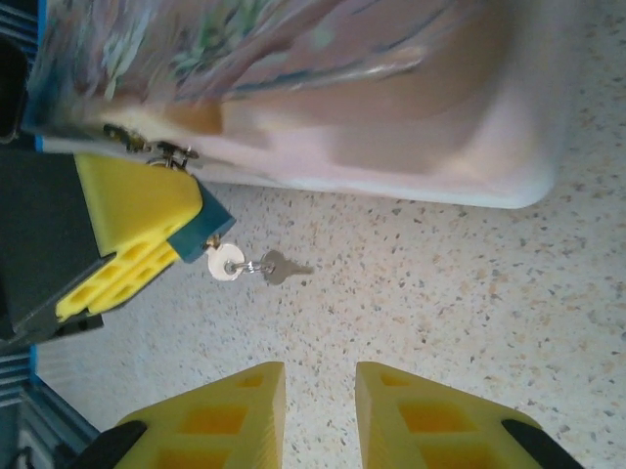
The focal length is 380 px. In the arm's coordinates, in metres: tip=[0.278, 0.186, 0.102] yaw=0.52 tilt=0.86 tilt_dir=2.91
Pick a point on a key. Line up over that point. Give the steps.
Key: at (284, 269)
Spot straight below the gripper: (459, 331)
Gap right in the image ≈ -0.106 m
Gap up in the image ≈ 0.027 m
Image right, in the arm's axes = (cos(yaw), sin(yaw)) = (cos(0.52), sin(0.52)) = (0.868, 0.497)
Image up, in the arm's axes = (-sin(yaw), cos(yaw)) = (-0.497, 0.868)
Move = gap right × image right + gap up × image up = -0.106 × (0.868, 0.497) + 0.027 × (-0.497, 0.868) = (-0.105, -0.029) m
Goal = tip + move = (0.278, 0.186) + (-0.105, -0.029) = (0.173, 0.157) m
Distance to move = √((-0.105)² + (-0.029)²) = 0.109 m
Lined up already (within 0.02 m)? 0.109 ≥ 0.02, so no
